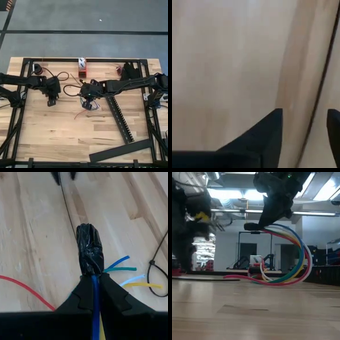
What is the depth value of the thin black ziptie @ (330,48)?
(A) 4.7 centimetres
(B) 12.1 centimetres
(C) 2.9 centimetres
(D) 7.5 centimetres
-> (B) 12.1 centimetres
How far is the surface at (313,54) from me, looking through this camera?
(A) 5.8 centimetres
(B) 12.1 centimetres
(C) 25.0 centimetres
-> (B) 12.1 centimetres
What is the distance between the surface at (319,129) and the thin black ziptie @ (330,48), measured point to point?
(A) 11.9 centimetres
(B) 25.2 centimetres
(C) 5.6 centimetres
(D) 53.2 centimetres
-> (C) 5.6 centimetres
